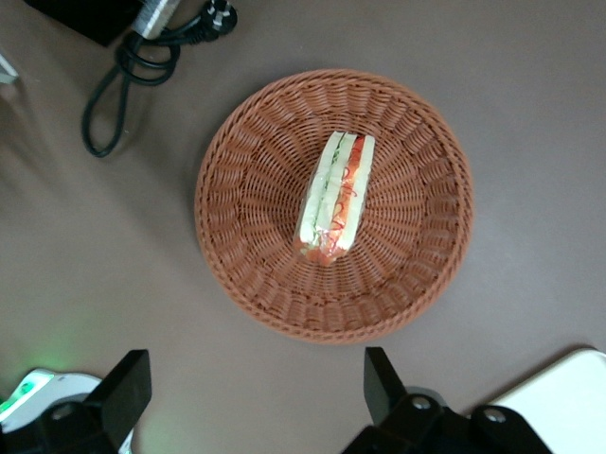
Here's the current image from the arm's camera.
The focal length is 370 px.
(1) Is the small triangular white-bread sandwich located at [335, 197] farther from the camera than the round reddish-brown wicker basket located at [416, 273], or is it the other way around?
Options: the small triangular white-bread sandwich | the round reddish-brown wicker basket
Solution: the round reddish-brown wicker basket
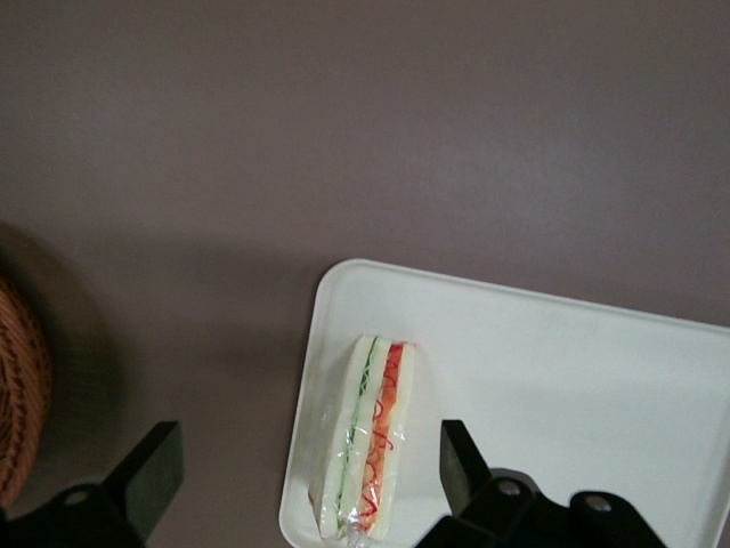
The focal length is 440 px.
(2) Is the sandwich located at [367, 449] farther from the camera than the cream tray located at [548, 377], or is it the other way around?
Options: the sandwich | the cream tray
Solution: the cream tray
